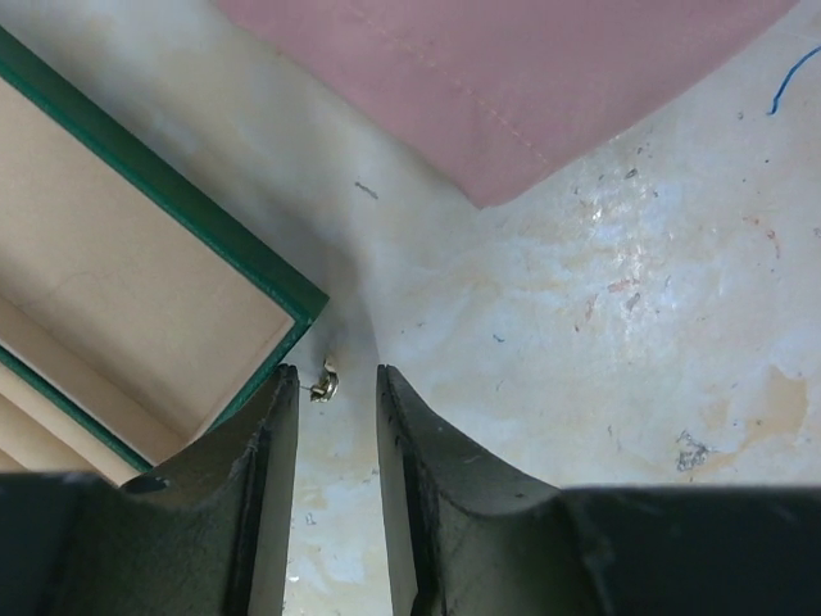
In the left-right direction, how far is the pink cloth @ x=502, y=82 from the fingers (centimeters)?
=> 3.6 centimeters right
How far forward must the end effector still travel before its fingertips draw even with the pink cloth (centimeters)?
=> 3.3 centimeters
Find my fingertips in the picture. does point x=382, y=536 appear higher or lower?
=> lower
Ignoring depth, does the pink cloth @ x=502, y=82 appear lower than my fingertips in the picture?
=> no
